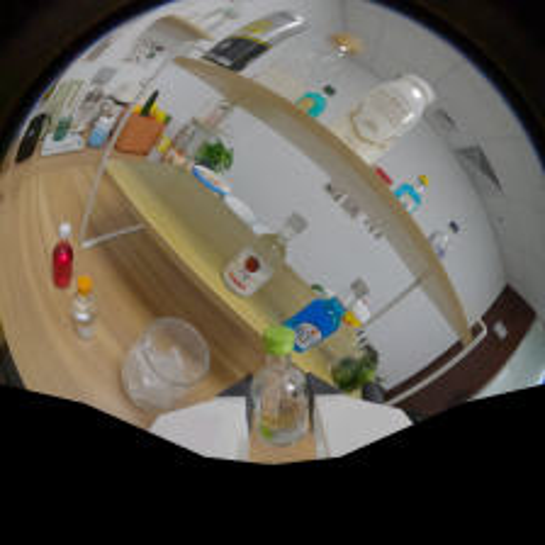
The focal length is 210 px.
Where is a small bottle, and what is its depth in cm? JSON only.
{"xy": [266, 254], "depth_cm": 18.9}
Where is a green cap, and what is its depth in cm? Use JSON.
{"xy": [276, 339], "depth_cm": 9.8}
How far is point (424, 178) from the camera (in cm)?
21.6
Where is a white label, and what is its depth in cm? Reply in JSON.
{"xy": [246, 271], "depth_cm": 19.7}
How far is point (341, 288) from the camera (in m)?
2.074
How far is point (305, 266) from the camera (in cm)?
208.7
